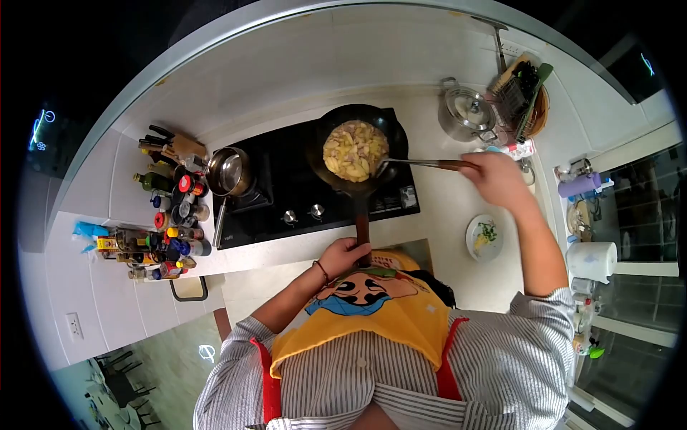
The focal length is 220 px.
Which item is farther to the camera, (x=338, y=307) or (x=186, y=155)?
(x=186, y=155)

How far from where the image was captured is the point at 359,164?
0.67m

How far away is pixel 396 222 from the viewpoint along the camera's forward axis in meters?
0.75

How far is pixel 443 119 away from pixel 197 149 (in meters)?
1.05

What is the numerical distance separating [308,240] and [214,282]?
623 mm

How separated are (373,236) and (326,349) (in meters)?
0.56

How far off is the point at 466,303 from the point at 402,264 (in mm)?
355

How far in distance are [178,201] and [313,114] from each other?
0.66 meters

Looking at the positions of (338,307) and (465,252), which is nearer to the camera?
(338,307)

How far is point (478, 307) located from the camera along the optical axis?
2.429 feet

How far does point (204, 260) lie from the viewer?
2.478 feet

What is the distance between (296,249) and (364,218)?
0.32 meters

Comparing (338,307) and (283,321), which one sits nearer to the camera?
(338,307)

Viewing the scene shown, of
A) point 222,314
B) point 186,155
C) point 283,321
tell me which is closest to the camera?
point 283,321

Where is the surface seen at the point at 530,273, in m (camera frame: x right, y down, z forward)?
(0.322, 0.080, 0.314)

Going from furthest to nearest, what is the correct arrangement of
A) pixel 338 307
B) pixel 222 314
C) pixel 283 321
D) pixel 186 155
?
pixel 222 314
pixel 186 155
pixel 283 321
pixel 338 307

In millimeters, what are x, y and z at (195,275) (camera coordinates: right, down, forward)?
(-695, 192, 755)

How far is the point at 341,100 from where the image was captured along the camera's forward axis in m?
0.74

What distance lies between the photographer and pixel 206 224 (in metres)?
0.78

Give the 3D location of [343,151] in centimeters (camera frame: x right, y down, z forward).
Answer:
(-4.4, -24.6, 65.8)

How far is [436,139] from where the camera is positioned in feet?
2.68

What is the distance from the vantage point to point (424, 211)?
0.75 meters

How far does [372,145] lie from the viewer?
0.68 metres
